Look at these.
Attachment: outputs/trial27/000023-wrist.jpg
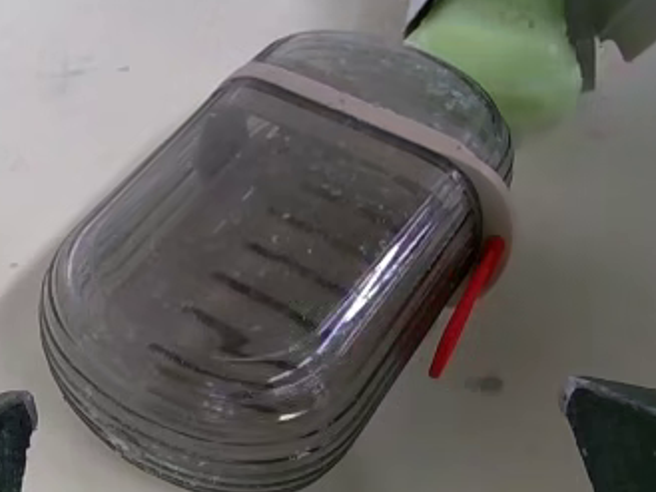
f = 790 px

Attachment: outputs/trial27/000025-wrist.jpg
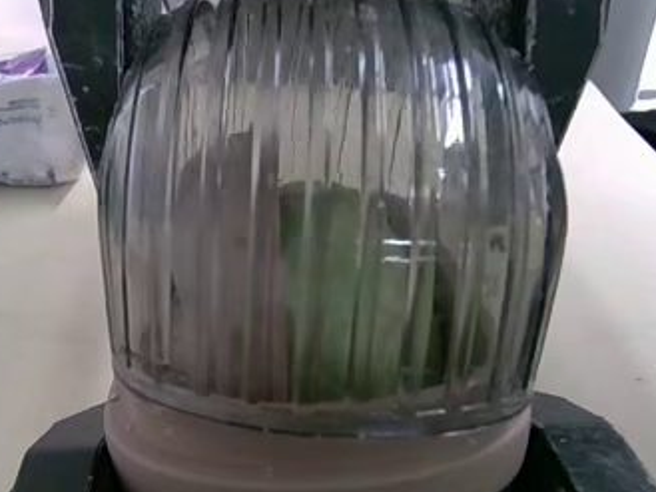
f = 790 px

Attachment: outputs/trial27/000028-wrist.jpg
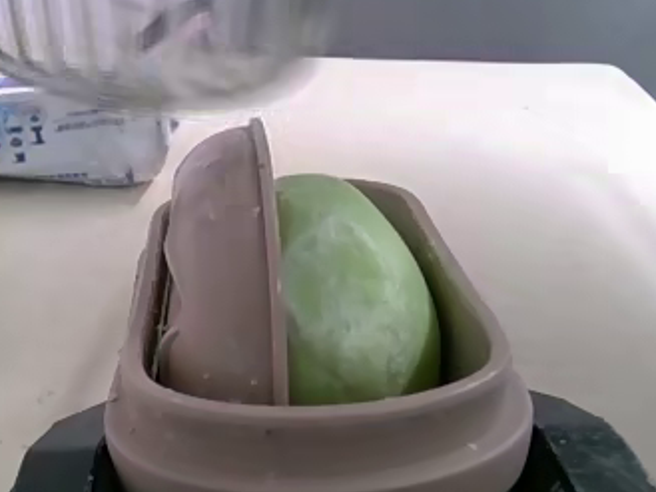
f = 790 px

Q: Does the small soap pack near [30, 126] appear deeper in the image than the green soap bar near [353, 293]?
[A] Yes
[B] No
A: A
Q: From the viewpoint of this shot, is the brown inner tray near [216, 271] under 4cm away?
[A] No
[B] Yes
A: A
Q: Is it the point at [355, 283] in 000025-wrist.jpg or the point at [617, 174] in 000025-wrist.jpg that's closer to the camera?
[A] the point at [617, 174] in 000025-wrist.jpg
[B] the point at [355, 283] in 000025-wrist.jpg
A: B
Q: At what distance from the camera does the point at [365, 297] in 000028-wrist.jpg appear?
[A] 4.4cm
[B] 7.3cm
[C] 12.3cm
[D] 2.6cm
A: B
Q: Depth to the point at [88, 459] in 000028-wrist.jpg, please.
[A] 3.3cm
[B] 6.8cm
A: B
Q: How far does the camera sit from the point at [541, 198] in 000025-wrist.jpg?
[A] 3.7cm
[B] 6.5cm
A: B
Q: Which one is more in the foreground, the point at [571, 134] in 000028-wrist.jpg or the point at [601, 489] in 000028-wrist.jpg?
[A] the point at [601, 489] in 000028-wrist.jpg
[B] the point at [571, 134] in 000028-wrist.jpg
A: A
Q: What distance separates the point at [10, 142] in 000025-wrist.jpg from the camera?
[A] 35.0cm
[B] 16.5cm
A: A
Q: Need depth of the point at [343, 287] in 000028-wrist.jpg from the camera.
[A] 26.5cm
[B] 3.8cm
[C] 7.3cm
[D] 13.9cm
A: C
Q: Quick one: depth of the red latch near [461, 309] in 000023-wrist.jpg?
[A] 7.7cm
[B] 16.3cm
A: B
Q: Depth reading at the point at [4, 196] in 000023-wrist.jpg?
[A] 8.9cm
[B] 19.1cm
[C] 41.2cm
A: B
